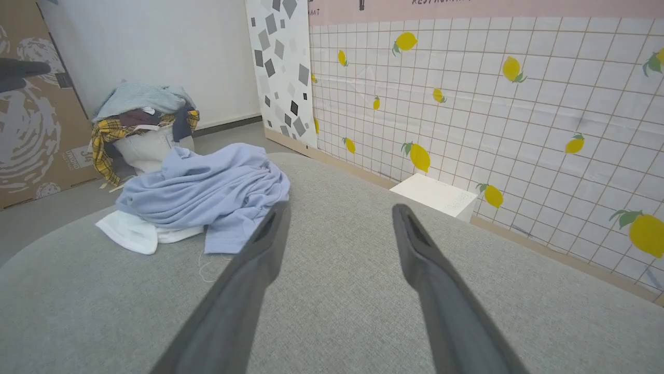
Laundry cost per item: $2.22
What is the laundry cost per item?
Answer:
The laundry cost is $2.22 per item.
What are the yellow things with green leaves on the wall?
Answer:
Lemon pictures
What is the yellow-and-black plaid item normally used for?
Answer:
Wearing as clothing
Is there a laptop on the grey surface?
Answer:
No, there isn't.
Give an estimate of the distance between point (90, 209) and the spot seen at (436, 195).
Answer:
1.412 m
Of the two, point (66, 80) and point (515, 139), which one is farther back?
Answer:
point (66, 80)
